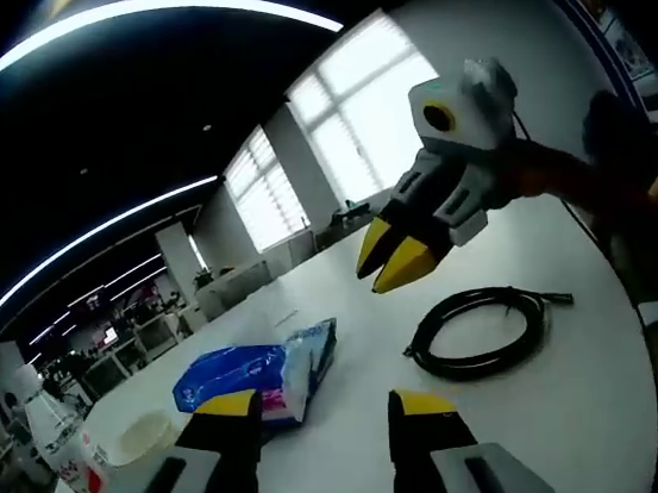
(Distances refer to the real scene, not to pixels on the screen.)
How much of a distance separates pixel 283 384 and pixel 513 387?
0.18 m

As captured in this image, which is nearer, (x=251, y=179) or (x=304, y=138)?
(x=304, y=138)

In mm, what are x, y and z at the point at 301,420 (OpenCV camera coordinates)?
(-27, 162, 195)

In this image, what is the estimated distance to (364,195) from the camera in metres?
2.92

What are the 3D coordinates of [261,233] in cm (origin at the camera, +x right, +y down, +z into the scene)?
(-124.2, -24.2, 451.9)

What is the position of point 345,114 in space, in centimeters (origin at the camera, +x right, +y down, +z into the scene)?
(18.6, -154.0, 265.5)

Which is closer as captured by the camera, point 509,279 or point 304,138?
point 509,279

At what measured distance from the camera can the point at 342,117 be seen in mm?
2678

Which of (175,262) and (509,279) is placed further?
(175,262)

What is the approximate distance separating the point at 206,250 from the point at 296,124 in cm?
382.4

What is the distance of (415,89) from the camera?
0.16 m

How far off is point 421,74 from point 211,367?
265.6cm

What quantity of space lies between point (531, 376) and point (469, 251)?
1.012ft

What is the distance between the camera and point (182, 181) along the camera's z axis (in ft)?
13.60

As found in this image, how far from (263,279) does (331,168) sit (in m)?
2.19

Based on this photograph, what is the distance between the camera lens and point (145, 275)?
14.802 feet

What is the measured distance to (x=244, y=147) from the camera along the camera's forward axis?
4.03m

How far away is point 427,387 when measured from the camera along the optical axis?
16.9 cm

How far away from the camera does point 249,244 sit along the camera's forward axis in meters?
4.81

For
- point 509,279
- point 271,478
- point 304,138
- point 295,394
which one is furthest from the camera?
point 304,138

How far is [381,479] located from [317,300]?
1.485 feet

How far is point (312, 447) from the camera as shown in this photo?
15.6 centimetres

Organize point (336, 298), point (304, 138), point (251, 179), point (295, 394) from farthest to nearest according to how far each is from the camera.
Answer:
point (251, 179) → point (304, 138) → point (336, 298) → point (295, 394)
